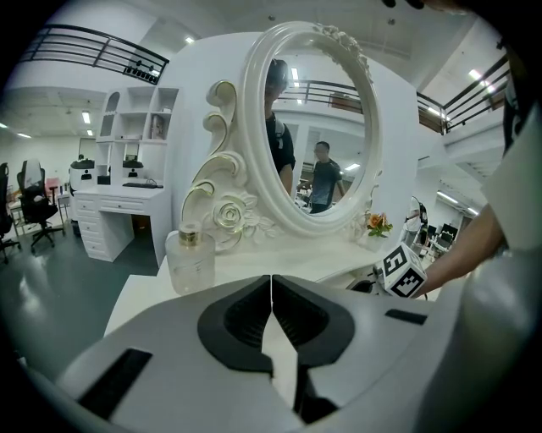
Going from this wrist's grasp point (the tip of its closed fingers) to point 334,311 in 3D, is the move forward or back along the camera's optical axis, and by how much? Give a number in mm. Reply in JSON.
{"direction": "back", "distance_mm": 63}

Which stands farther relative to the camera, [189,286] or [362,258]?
[362,258]

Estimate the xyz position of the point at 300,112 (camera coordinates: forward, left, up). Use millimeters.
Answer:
(2414, -690, 2350)

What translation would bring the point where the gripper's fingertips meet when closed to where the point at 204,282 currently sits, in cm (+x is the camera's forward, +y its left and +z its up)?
(4.4, 9.9, -4.0)

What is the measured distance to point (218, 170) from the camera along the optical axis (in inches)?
8.01

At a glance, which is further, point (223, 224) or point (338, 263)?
point (338, 263)

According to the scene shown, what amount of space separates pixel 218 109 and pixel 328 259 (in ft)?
1.389

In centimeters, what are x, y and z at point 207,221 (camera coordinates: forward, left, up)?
(21.2, 10.9, -1.3)

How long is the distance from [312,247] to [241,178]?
28.6 centimetres

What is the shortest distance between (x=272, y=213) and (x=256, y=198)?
0.049 meters

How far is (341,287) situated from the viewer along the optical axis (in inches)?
13.48

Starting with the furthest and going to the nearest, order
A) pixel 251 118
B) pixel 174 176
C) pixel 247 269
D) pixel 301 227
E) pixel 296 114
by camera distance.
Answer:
1. pixel 296 114
2. pixel 174 176
3. pixel 301 227
4. pixel 247 269
5. pixel 251 118

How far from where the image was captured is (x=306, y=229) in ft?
1.047

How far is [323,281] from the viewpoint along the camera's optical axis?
248 millimetres

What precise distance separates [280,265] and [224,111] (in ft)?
1.044

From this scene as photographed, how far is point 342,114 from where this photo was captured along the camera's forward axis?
215.8 cm

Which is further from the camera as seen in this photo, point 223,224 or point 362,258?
point 362,258

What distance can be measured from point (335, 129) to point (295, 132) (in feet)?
2.979

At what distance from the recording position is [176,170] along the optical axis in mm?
1226

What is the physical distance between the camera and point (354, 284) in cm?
25.6

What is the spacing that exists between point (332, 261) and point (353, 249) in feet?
0.584

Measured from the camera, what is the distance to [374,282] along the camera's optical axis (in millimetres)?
216

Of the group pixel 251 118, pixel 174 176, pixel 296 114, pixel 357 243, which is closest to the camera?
pixel 251 118

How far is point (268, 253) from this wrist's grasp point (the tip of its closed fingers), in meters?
0.199

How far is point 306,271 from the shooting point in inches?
10.34

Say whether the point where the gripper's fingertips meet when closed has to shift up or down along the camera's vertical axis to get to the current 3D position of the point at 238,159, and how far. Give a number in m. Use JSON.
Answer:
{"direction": "up", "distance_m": 0.148}

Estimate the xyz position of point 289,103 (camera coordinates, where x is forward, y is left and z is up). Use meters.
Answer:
(2.400, -0.447, 2.591)
